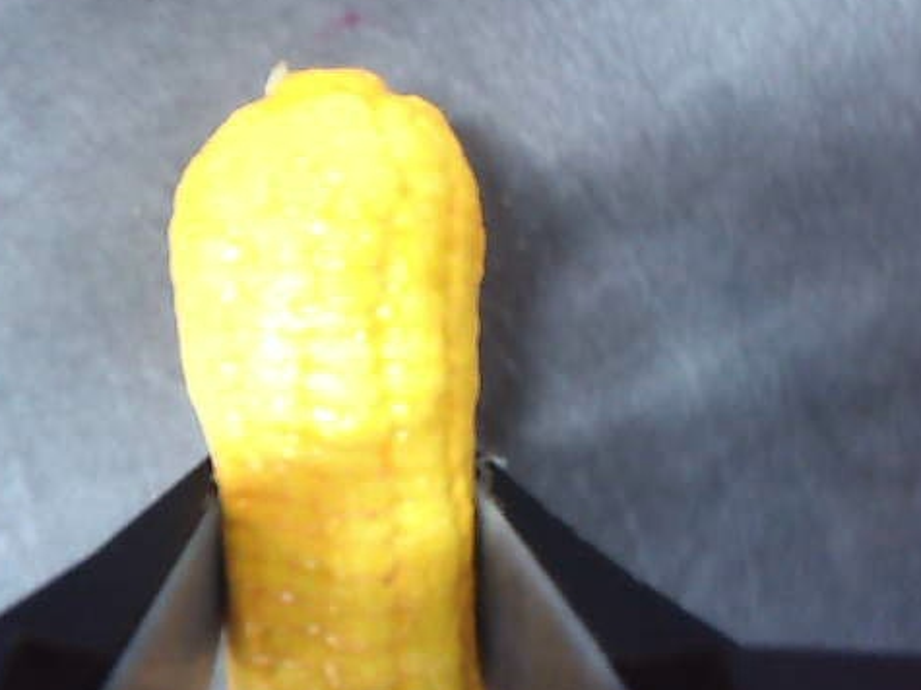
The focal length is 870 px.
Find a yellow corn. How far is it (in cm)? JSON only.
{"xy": [326, 235], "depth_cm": 9.9}
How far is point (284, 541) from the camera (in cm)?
10.4
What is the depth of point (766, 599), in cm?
13.8
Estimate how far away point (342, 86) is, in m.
0.107
